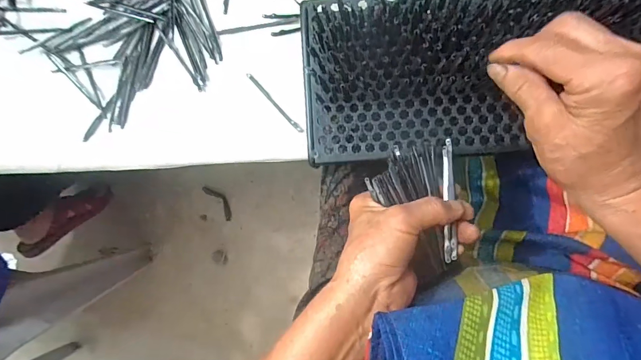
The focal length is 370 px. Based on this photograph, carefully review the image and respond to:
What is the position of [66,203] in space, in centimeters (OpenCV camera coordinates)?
(-63.8, 6.0, 93.5)

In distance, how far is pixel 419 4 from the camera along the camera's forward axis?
1.011ft

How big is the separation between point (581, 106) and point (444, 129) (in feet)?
0.372

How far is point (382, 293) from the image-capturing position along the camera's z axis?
259mm

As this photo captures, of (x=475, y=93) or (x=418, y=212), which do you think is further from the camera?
(x=475, y=93)

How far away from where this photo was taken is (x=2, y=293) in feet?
2.095

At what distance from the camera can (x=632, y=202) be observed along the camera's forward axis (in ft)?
0.716

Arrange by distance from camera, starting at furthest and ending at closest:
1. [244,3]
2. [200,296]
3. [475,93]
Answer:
[200,296] > [244,3] > [475,93]

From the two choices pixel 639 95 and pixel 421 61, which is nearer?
pixel 639 95

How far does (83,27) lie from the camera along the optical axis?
16.92 inches

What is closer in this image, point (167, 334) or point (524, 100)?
point (524, 100)

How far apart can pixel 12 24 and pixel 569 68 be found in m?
0.558

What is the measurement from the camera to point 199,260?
39.47 inches

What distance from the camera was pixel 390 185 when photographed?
285 millimetres

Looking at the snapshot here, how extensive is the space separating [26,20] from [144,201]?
0.601m

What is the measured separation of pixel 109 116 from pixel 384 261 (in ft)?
1.171

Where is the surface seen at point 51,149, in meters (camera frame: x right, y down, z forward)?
(-0.320, -0.036, 0.442)

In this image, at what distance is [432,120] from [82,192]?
97.8 centimetres

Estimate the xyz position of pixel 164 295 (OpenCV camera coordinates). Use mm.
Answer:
(-428, 317, 1020)

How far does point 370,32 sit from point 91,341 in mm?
1182

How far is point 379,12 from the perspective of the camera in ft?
1.037

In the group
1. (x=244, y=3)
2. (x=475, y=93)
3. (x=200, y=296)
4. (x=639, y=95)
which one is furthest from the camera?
(x=200, y=296)

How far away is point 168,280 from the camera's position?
1.008m
